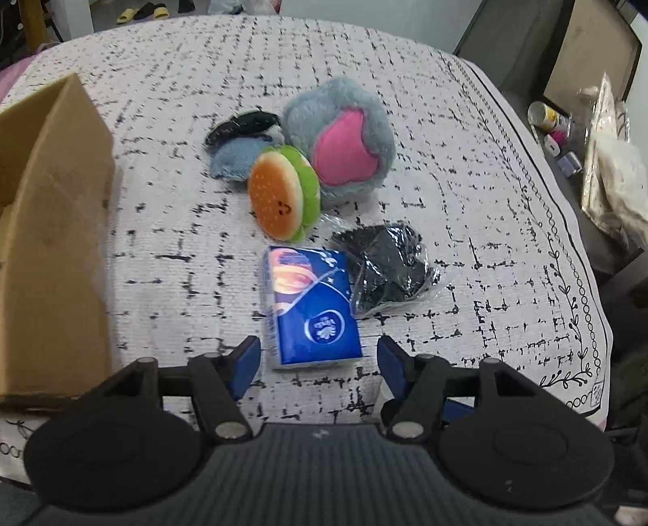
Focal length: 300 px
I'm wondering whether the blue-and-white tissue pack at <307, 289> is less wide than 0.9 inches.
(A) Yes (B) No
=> (B)
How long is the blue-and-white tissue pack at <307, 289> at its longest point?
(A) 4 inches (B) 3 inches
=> (B)
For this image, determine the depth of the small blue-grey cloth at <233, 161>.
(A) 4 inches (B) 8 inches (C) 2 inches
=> (B)
